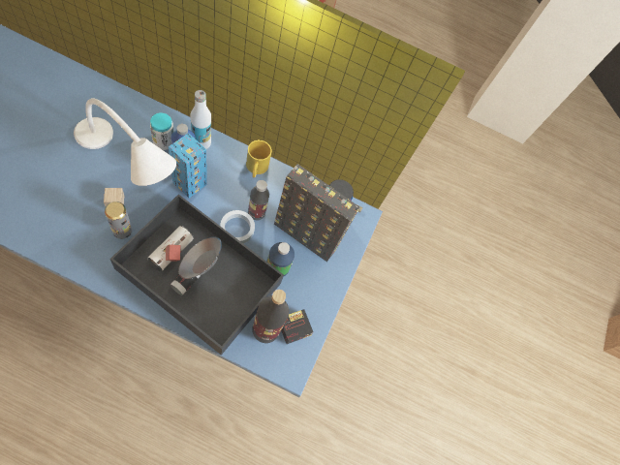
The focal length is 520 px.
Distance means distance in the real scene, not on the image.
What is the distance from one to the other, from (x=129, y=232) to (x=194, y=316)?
11.88 inches

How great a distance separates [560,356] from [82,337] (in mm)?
2068

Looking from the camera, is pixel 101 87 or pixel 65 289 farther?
pixel 65 289

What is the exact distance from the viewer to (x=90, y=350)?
2018 millimetres

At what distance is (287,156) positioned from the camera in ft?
6.602

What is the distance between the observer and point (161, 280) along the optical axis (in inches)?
56.18

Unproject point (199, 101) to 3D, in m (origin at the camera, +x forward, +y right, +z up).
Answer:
(1.438, -0.309, 0.365)

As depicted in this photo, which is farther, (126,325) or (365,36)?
(126,325)

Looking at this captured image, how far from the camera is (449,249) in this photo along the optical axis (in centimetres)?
249.5

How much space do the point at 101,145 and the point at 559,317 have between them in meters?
2.121

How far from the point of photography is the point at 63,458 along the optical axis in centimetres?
184.9

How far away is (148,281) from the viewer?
1420 millimetres

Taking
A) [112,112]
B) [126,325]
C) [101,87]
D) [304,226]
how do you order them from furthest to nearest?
[126,325]
[101,87]
[304,226]
[112,112]

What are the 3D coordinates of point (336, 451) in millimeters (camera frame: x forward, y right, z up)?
(2019, 104, -858)

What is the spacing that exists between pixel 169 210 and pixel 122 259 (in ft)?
0.605

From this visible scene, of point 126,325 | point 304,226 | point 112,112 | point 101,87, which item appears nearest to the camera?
point 112,112

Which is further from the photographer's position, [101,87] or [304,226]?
[101,87]

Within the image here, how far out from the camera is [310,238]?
1491 mm

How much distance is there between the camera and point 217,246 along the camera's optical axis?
54.93 inches

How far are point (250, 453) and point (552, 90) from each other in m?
2.147

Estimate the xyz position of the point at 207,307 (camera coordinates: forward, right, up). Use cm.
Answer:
(141.8, -28.0, -20.6)

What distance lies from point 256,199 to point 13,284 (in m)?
1.248

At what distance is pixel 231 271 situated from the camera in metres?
1.473
